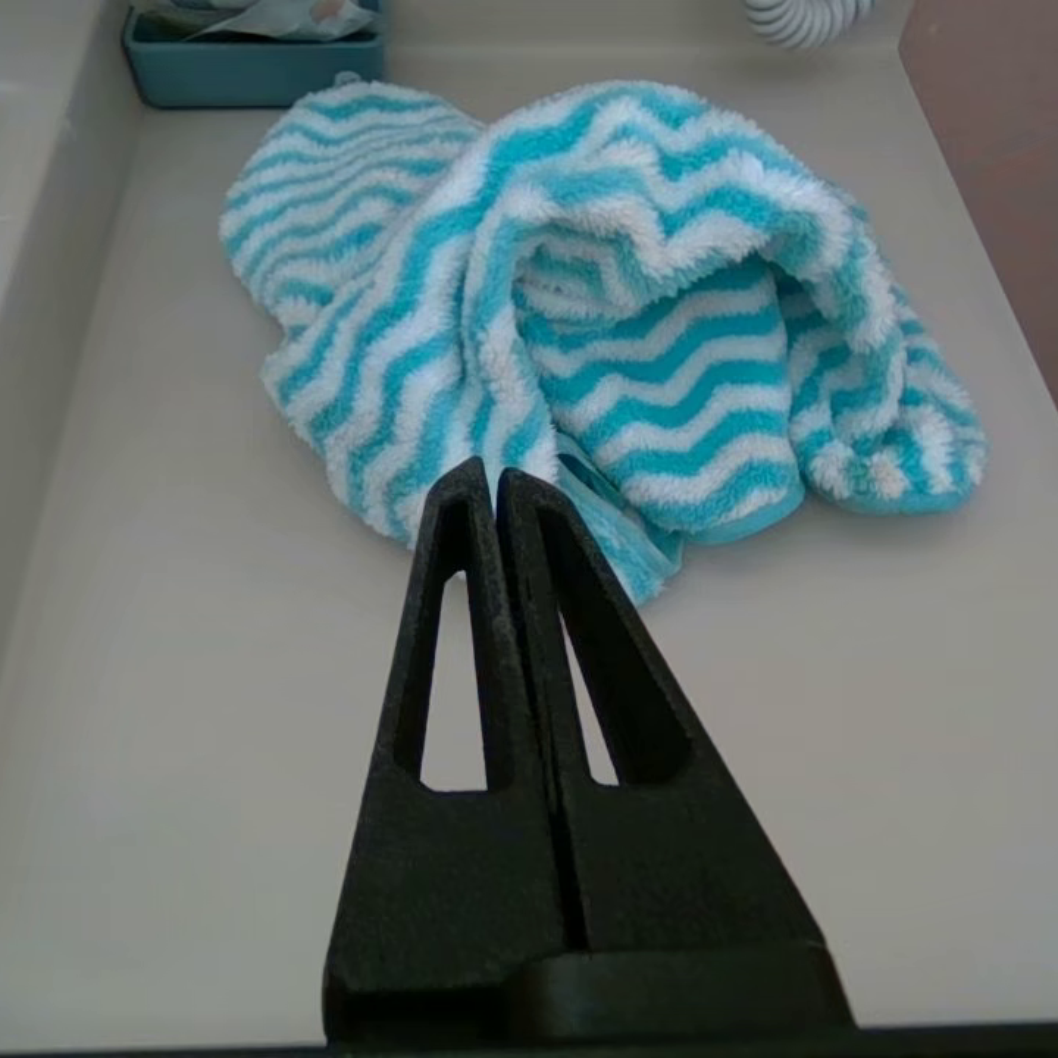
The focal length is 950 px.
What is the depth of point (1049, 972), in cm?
24.7
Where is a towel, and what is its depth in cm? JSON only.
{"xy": [606, 294], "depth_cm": 27.0}
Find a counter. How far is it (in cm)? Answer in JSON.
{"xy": [222, 663], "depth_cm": 29.7}
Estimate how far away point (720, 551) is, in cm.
31.2
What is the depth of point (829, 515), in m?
0.319
